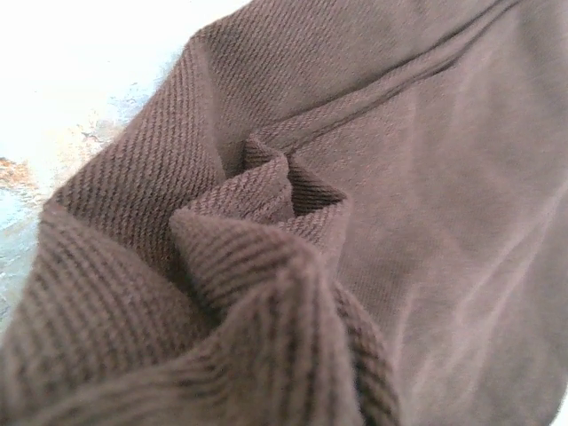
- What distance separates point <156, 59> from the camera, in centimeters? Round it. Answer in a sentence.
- From where the picture was taken, point <156, 59> is about 8 cm away.
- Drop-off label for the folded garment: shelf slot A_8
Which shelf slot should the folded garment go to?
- The folded garment should go to shelf slot A_8.
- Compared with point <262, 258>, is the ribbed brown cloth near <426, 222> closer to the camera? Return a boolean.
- False
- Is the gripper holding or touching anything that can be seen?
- No gripper fingers can be clearly seen, so the photo doesn't show whether it is holding or touching anything.
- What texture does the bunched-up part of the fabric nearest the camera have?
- It has a ribbed texture of raised parallel lines.
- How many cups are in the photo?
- There are no cups in view.
